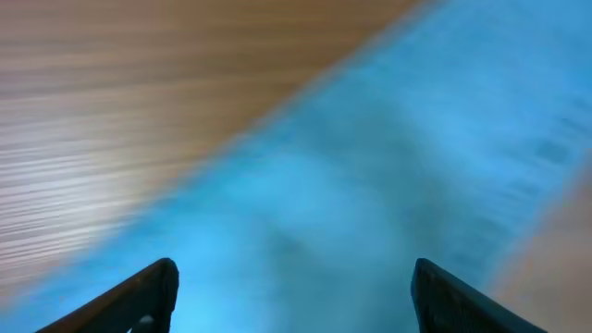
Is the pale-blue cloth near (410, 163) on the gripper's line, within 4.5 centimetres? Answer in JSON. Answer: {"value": false}
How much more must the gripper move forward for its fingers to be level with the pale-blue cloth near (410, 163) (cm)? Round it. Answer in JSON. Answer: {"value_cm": 11}
